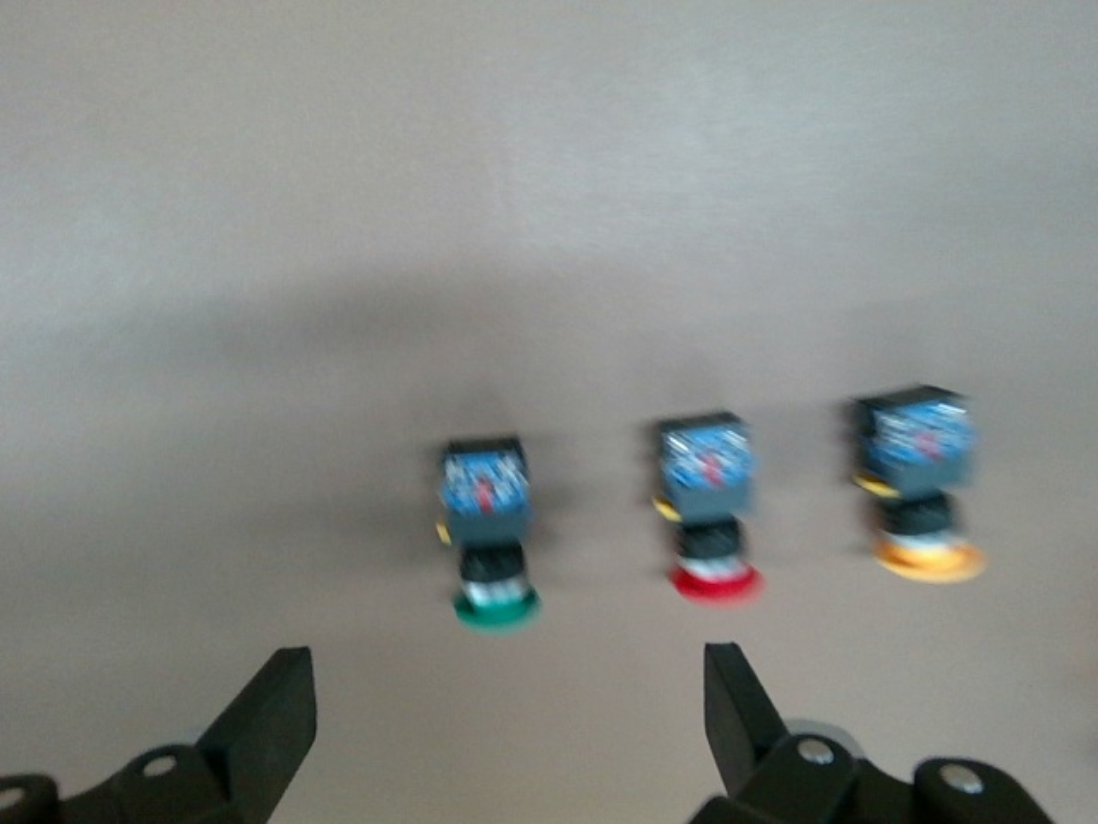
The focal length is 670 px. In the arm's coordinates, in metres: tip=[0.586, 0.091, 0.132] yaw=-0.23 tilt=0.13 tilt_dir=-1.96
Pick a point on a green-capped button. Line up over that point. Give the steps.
Green-capped button: at (489, 533)
Spot straight below the gripper: (529, 498)
Offset right in the picture: about -0.016 m
Offset up in the picture: about -0.013 m
Picture right, in the arm's axes = (cos(yaw), sin(yaw)) = (cos(-0.23), sin(-0.23)) = (0.974, -0.228)
Picture up, in the arm's axes = (-sin(yaw), cos(yaw)) = (0.228, 0.974)
Move = offset right * picture right + offset up * picture up = -0.016 * (0.974, -0.228) + (-0.013) * (0.228, 0.974) = (-0.019, -0.009) m
Target = tip + move = (0.586, 0.091) + (-0.019, -0.009) = (0.567, 0.082) m
Length of the move = sqrt((-0.019)^2 + (-0.009)^2) = 0.021 m
Already lined up (within 0.02 m)? 0.021 >= 0.02, so no
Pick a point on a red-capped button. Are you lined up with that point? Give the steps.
Red-capped button: at (709, 507)
Spot straight below the gripper: (529, 498)
Offset right in the picture: about 0.073 m
Offset up in the picture: about -0.004 m
Picture right, in the arm's axes = (cos(yaw), sin(yaw)) = (cos(-0.23), sin(-0.23)) = (0.974, -0.228)
Picture up, in the arm's axes = (-sin(yaw), cos(yaw)) = (0.228, 0.974)
Move = offset right * picture right + offset up * picture up = 0.073 * (0.974, -0.228) + (-0.004) * (0.228, 0.974) = (0.070, -0.021) m
Target = tip + move = (0.586, 0.091) + (0.070, -0.021) = (0.656, 0.070) m
Length of the move = sqrt(0.070^2 + (-0.021)^2) = 0.073 m
Lined up (within 0.02 m)? 0.073 >= 0.02, so no
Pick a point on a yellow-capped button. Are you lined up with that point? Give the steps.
Yellow-capped button: at (922, 481)
Spot straight below the gripper: (529, 498)
Offset right in the picture: about 0.160 m
Offset up in the picture: about 0.006 m
Picture right, in the arm's axes = (cos(yaw), sin(yaw)) = (cos(-0.23), sin(-0.23)) = (0.974, -0.228)
Picture up, in the arm's axes = (-sin(yaw), cos(yaw)) = (0.228, 0.974)
Move = offset right * picture right + offset up * picture up = 0.160 * (0.974, -0.228) + 0.006 * (0.228, 0.974) = (0.157, -0.031) m
Target = tip + move = (0.586, 0.091) + (0.157, -0.031) = (0.743, 0.060) m
Length of the move = sqrt(0.157^2 + (-0.031)^2) = 0.160 m
Lined up (within 0.02 m)? 0.160 >= 0.02, so no
